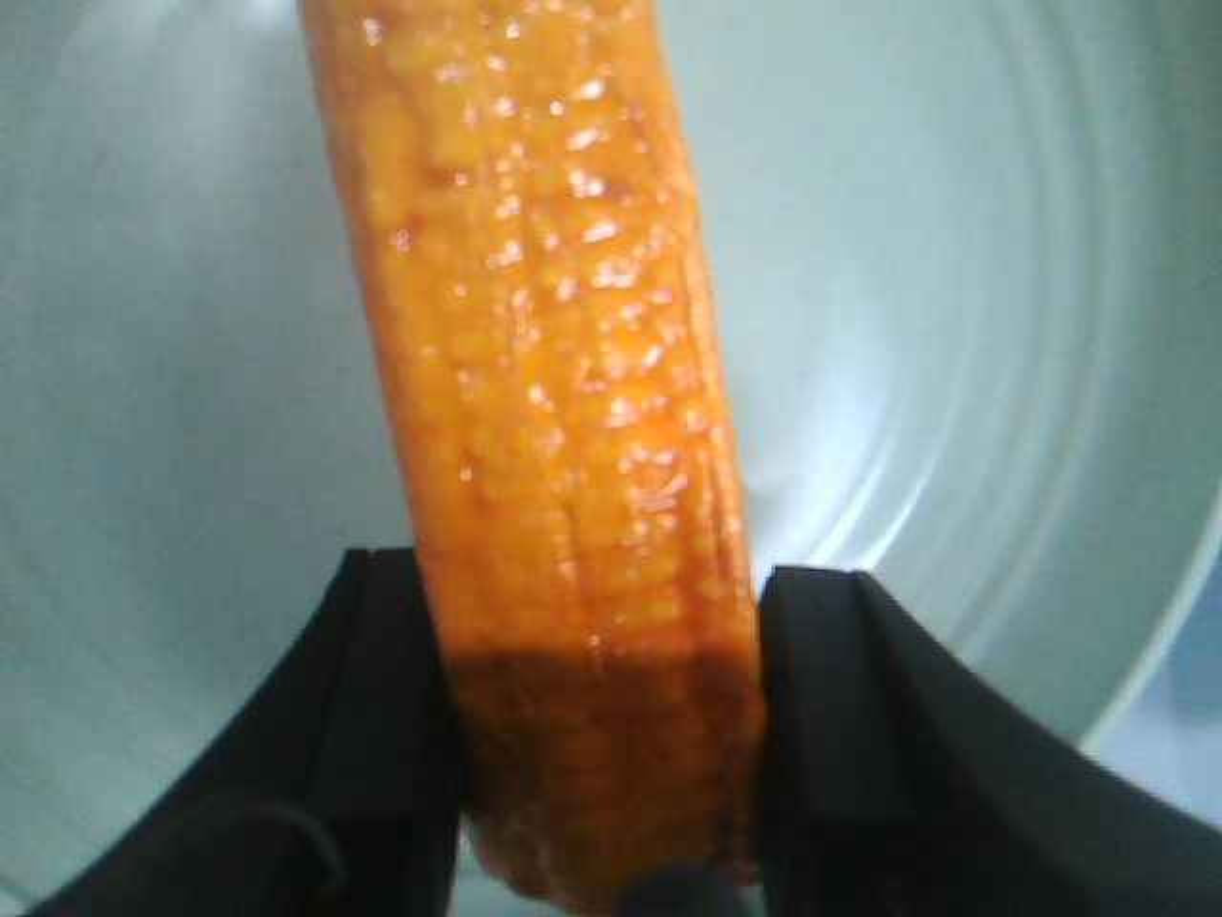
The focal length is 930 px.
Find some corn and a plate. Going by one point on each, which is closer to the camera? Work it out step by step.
Corn: pixel (510, 167), depth ≈ 8.4 cm
Plate: pixel (965, 195), depth ≈ 14.3 cm
Compare the depths: 8.4 < 14.3
Closer to the camera: corn
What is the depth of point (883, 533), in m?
0.150
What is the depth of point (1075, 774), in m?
0.073
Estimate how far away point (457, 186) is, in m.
0.084
